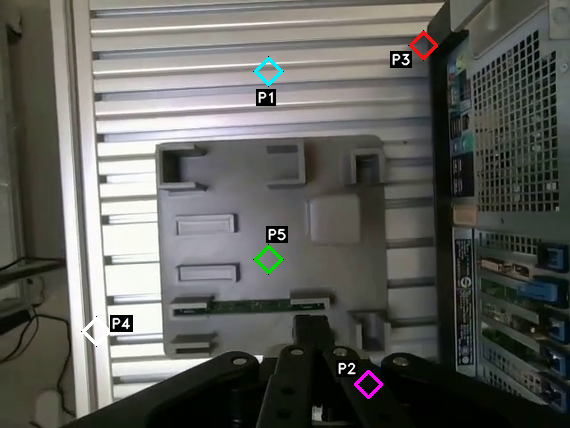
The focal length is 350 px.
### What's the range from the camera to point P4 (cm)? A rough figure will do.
Approx. 34 centimeters.

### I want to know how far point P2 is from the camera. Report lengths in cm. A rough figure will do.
Approx. 9 centimeters.

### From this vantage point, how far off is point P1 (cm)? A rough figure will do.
Approx. 34 centimeters.

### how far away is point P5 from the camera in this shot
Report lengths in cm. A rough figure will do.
Approx. 33 centimeters.

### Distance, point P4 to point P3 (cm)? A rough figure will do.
Approx. 43 centimeters.

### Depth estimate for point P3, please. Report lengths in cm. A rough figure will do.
Approx. 34 centimeters.

